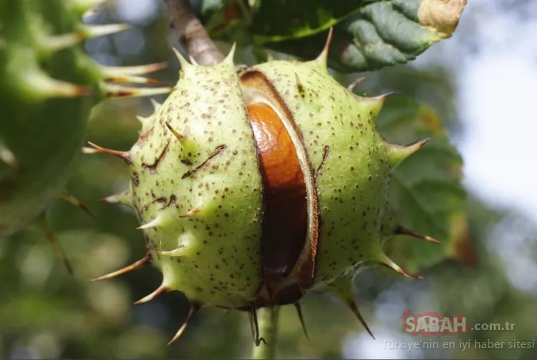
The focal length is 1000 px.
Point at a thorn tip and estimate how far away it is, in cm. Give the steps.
Location: (126, 268)
Opposite edges: (91, 281), (150, 259)
Span in the image = sqrt((150 - 91)**2 + (281 - 259)**2) = 63 px
True span ~ 1.2 cm
Distance from the camera = focal length * true span / span in the image = 1000 * 1.2 / 63 = 19.0 cm
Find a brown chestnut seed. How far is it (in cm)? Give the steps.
Location: (279, 193)
Opposite edges: (269, 106), (270, 301)
Span in the image = sqrt((270 - 269)**2 + (301 - 106)**2) = 195 px
True span ~ 3.7 cm
Distance from the camera = focal length * true span / span in the image = 1000 * 3.7 / 195 = 19.0 cm
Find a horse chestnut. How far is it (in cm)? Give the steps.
Location: (261, 186)
Opposite edges: (109, 201), (423, 143)
Span in the image = sqrt((423 - 109)**2 + (201 - 143)**2) = 319 px
True span ~ 6.0 cm
Distance from the camera = focal length * true span / span in the image = 1000 * 6.0 / 319 = 18.8 cm
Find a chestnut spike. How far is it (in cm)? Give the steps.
Location: (133, 91)
Opposite edges: (105, 90), (171, 91)
Span in the image = sqrt((171 - 105)**2 + (91 - 90)**2) = 66 px
True span ~ 1.1 cm
Distance from the camera = focal length * true span / span in the image = 1000 * 1.1 / 66 = 16.7 cm
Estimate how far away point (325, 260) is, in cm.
18.7
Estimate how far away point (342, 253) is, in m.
0.188
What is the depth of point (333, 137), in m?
0.185
